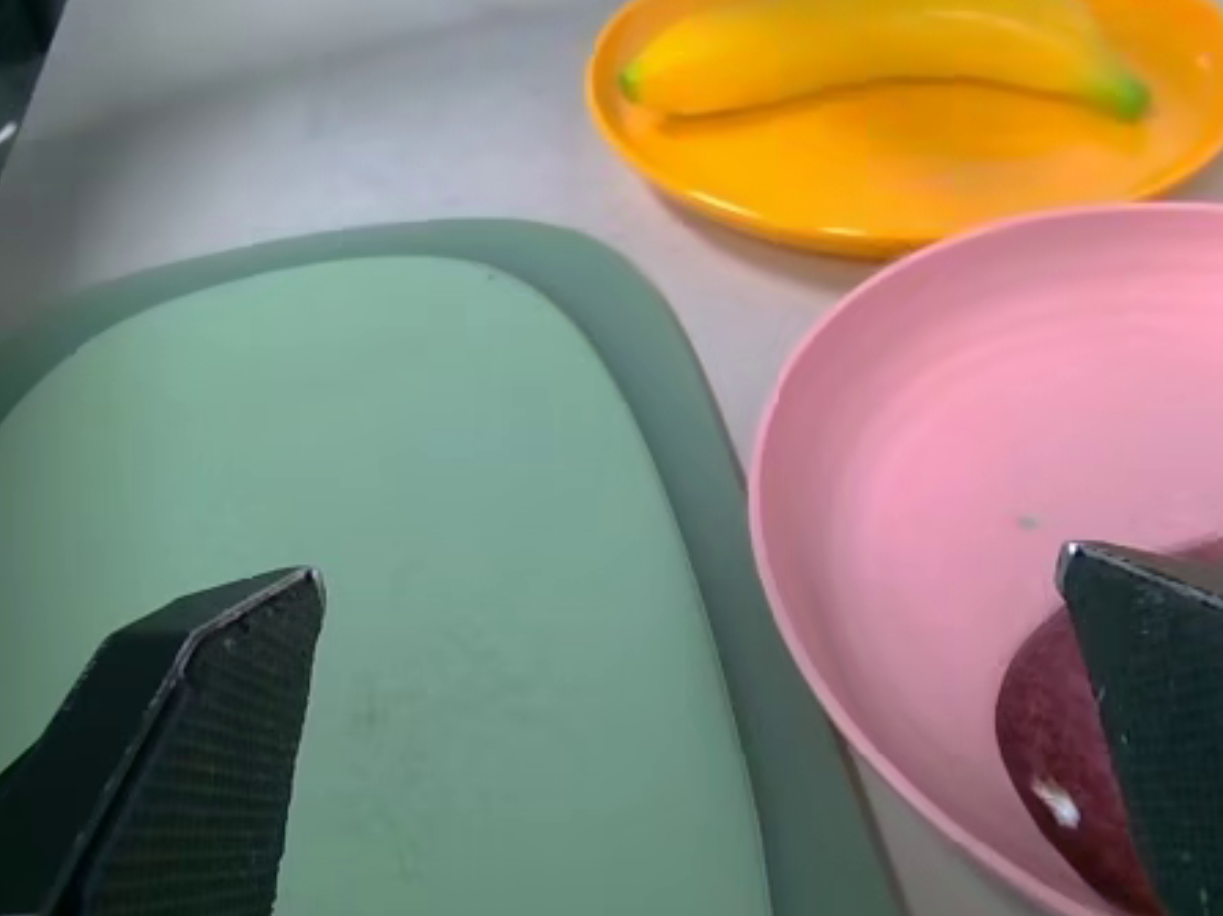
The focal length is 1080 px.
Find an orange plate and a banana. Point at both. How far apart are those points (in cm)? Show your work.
Orange plate: at (867, 171), depth ~ 34.3 cm
Banana: at (887, 20), depth ~ 36.2 cm
Difference in the image plane ~ 5.9 cm
Depth difference = 36.2 - 34.3 = 1.9 cm
Distance = sqrt(difference in the image plane**2 + depth difference**2) = sqrt(5.9**2 + 1.9**2) = 6.2 cm
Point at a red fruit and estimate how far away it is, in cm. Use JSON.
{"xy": [1046, 711], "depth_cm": 19.5}
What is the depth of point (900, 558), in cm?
23.7
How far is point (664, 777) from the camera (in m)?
0.21
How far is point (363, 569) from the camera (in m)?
0.25
